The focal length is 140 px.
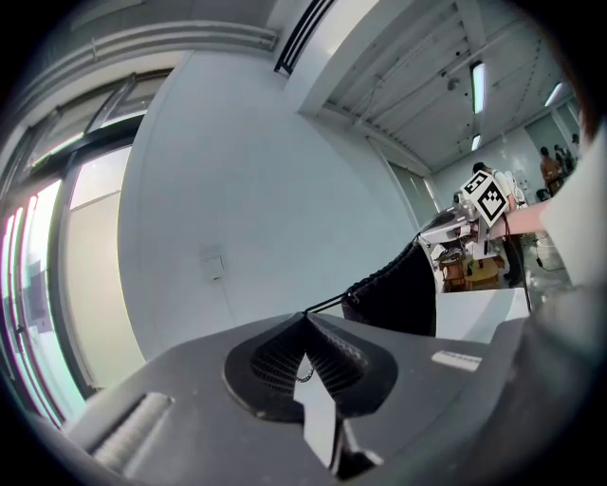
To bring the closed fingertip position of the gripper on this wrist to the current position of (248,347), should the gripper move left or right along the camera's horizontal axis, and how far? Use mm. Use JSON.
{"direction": "left", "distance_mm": 34}

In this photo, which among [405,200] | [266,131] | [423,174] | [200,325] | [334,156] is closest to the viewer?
[200,325]

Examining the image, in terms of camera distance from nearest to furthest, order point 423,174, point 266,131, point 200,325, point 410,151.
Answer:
1. point 200,325
2. point 266,131
3. point 410,151
4. point 423,174

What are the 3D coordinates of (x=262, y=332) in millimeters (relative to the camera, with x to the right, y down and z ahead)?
(-24, 54, 73)

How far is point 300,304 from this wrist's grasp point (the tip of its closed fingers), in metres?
0.544

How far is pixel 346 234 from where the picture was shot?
0.853 metres

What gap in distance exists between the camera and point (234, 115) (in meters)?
0.724

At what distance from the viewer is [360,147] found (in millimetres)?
1374

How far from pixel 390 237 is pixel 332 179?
683mm

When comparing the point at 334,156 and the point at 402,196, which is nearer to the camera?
the point at 334,156

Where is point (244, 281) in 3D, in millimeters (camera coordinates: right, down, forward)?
(-232, 160, 529)

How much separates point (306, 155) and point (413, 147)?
10.260ft

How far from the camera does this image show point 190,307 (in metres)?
0.411

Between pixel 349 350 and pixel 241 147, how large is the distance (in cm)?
93.1

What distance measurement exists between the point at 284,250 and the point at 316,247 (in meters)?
0.176

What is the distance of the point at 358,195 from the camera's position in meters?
1.035

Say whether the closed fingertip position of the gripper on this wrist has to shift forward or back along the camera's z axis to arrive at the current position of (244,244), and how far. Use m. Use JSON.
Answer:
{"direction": "forward", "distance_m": 0.459}

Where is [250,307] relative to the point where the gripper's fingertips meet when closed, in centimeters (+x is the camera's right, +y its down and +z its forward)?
(-21.2, 20.6, 40.2)

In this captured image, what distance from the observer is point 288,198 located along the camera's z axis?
731mm

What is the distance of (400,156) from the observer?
2236 millimetres

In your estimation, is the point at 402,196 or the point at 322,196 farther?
the point at 402,196

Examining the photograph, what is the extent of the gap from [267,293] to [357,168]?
123.4cm

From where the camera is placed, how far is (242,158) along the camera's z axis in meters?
0.669

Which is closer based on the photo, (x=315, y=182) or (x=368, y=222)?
(x=315, y=182)

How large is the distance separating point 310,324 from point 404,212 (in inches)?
71.25

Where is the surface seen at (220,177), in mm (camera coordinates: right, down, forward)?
(-392, -306, 591)

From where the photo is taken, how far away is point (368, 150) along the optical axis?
1463 millimetres
